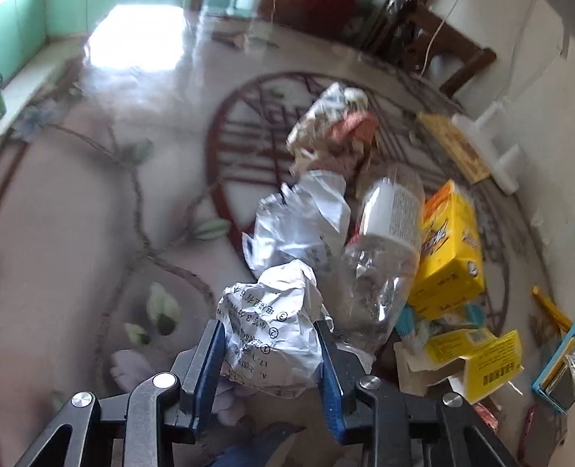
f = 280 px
Operator: camera to point x=416, y=377 distance pls
Answer in mm. Reply in plain English.
Robot: The range from the camera to point x=416, y=377 is 177 millimeters.
Operator: What is the depth value of point x=85, y=231, in mm? Reply in plain English.
Robot: Point x=85, y=231 has a depth from the camera of 165 millimeters.
Operator: is the camera less than 130 millimeters away from point x=115, y=264
Robot: No.
Operator: I'm trying to tell which is farther from the camera, point x=262, y=321 or point x=95, y=134. Reply in plain English.
Robot: Ranking point x=262, y=321 and point x=95, y=134 by depth, the farther comes out as point x=95, y=134.
Operator: Find the depth of point x=275, y=164. Answer in mm. Reply in plain English.
Robot: The distance between the lens and point x=275, y=164 is 254 millimeters.
Operator: How far away does point x=481, y=136 sit from the point where this was shot, in mm? Reply in plain English.
Robot: By my estimate, point x=481, y=136 is 500 millimeters from the camera.
